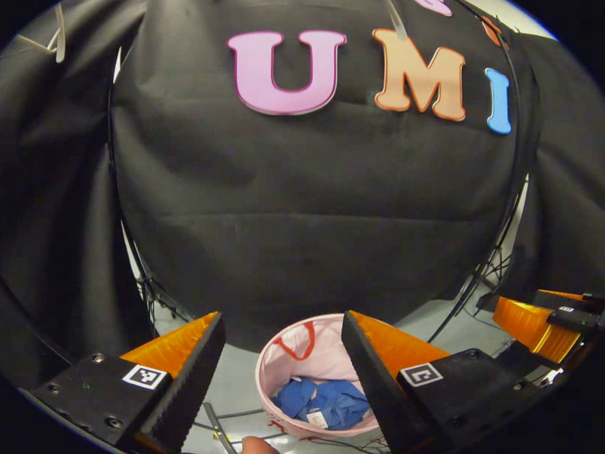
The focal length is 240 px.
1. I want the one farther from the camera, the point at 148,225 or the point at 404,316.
the point at 404,316
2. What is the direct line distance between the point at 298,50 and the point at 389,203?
52.3 cm
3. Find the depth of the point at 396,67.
43.3 cm
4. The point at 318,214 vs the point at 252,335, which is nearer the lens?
the point at 318,214
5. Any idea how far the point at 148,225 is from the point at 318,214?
47.9 cm
